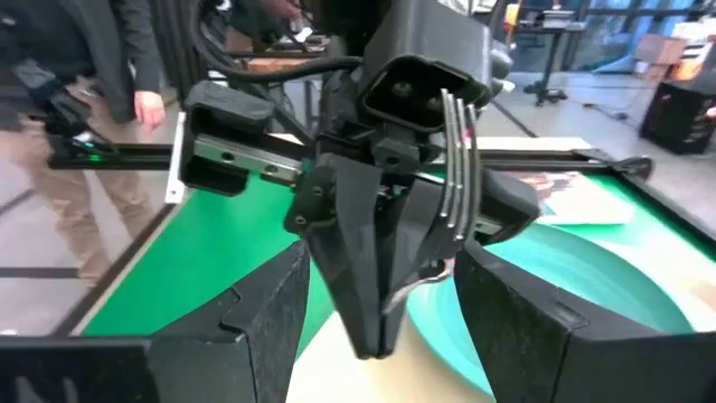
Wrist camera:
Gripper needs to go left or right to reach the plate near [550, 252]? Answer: right
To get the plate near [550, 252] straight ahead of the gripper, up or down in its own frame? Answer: down
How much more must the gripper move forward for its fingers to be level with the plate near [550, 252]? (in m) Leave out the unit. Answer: 0.268
